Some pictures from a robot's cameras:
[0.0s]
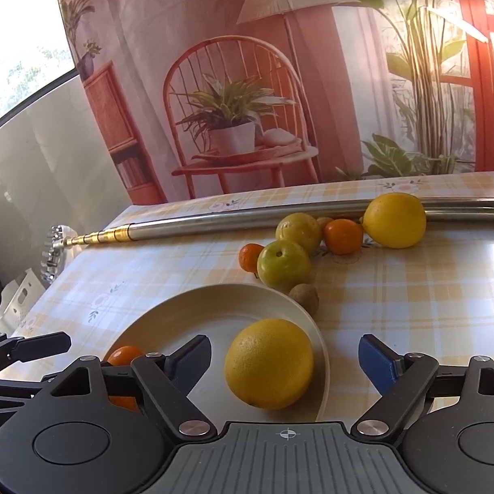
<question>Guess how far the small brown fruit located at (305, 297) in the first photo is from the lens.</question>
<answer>about 24 centimetres</answer>
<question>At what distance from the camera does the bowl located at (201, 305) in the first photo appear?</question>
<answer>about 27 centimetres</answer>
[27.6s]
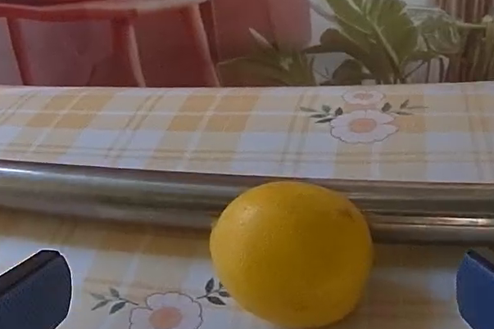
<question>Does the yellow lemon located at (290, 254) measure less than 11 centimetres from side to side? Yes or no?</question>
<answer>yes</answer>
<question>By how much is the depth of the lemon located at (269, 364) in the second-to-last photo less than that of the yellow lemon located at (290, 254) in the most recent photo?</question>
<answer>4 centimetres</answer>
